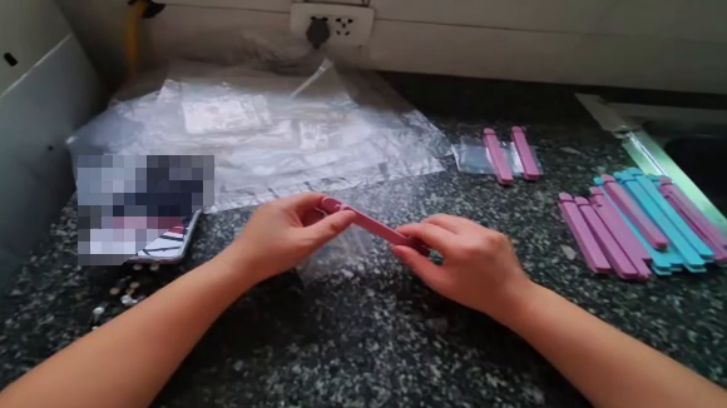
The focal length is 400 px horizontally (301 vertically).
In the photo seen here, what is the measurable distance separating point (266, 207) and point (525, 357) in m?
0.26

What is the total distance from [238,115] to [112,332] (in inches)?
12.97

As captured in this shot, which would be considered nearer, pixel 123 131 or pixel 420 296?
pixel 420 296

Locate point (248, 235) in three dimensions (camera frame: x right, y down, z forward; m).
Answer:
(-0.088, 0.030, 0.298)

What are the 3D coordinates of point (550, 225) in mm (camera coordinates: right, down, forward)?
(198, 28, 447)

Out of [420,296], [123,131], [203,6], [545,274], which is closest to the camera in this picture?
[420,296]

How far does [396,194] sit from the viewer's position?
1.467ft

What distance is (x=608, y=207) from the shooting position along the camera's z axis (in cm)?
46.0

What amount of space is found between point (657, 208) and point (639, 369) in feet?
0.84

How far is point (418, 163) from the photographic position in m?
0.48

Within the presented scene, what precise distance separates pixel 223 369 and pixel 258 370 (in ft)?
0.09

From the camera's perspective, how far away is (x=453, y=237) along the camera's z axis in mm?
324

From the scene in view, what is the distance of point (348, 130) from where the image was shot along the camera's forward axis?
1.628ft

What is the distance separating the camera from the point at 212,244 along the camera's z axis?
37.1 centimetres

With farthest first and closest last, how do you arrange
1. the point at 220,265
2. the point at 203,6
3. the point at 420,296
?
the point at 203,6 → the point at 420,296 → the point at 220,265

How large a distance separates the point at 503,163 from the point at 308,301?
31.8 centimetres

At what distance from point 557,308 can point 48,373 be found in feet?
1.12

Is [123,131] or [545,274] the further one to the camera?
[123,131]

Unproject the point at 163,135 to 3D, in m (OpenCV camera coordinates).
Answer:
(-0.238, -0.108, 0.441)

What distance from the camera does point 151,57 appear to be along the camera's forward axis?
0.54 meters

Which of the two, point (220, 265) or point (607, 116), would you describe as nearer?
point (220, 265)

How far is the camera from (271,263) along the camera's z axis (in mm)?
292

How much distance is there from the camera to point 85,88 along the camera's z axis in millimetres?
490
